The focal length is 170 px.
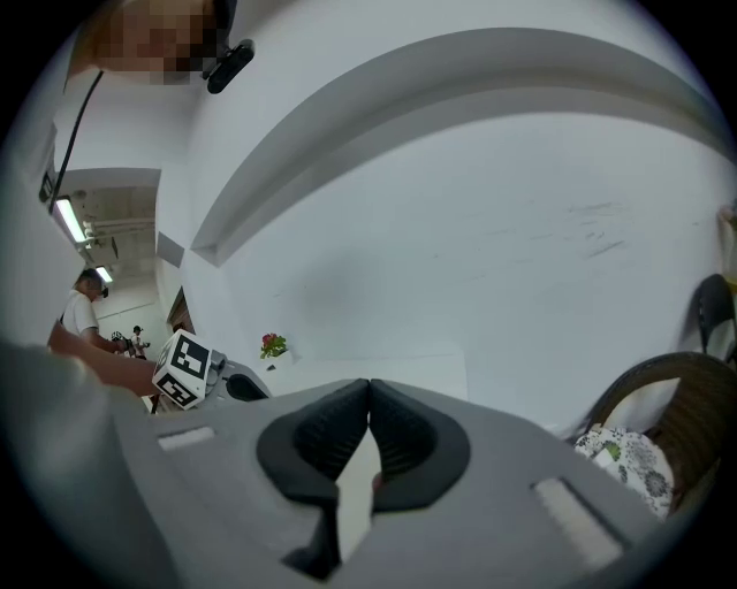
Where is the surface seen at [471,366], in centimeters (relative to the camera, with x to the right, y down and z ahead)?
(28.2, 20.3, 42.1)

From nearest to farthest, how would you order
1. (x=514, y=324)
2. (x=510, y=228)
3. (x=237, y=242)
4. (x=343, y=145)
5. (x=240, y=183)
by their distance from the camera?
(x=510, y=228), (x=514, y=324), (x=343, y=145), (x=240, y=183), (x=237, y=242)

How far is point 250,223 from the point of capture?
68.6 cm

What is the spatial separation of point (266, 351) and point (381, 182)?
710mm

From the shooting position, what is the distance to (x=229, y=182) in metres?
0.467

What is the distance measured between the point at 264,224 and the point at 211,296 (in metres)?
0.663

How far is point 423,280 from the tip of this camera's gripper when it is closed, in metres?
0.367

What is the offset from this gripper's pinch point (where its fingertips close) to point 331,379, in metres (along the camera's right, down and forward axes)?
(-0.112, 0.209, 0.387)

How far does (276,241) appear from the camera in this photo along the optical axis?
2.049 feet

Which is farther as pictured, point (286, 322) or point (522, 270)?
point (286, 322)

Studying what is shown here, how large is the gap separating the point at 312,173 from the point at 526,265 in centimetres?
67.8

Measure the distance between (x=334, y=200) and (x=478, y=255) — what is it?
0.432 meters

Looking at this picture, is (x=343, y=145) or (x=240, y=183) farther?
(x=240, y=183)

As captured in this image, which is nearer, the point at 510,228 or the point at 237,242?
the point at 510,228

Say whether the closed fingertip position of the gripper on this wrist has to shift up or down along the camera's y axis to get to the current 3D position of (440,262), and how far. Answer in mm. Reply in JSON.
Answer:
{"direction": "up", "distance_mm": 129}

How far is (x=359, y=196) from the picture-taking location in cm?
45.4

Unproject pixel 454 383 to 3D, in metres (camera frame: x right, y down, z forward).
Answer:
(0.182, 0.195, 0.329)

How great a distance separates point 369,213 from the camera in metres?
0.455

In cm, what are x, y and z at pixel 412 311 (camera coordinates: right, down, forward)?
(11.6, 4.8, 46.0)

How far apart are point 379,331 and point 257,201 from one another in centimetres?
75.1

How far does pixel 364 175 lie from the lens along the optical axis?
17.16 inches

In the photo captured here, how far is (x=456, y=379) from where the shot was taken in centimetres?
34.1

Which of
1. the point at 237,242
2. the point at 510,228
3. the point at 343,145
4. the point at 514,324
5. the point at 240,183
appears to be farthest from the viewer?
the point at 237,242

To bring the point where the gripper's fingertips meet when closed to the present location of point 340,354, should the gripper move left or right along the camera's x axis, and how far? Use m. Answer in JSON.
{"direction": "left", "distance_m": 0.100}

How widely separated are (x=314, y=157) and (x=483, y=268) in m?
0.619

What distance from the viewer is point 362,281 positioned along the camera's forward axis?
505mm

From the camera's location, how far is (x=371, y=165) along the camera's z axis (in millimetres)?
421
